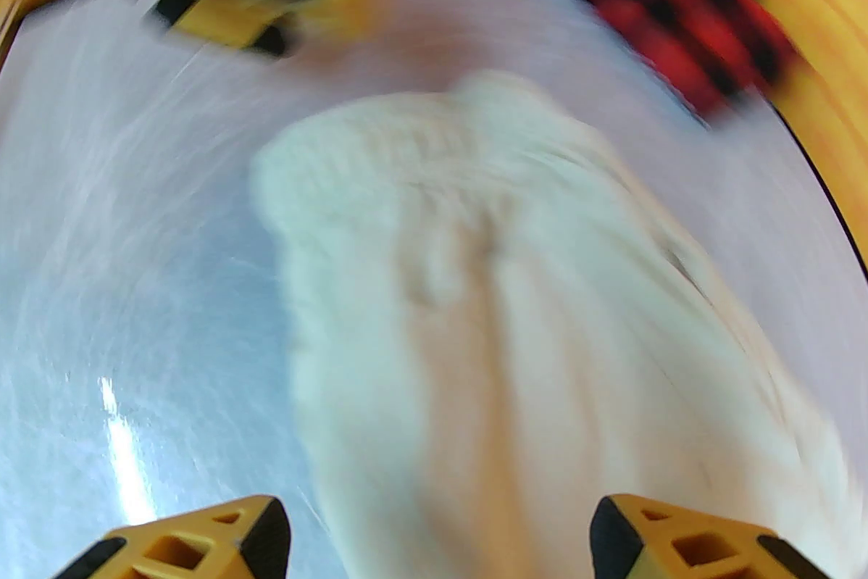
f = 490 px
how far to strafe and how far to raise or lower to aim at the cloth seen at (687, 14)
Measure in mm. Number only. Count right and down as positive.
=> 204, -120
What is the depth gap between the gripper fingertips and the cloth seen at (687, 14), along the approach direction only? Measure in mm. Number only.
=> 297
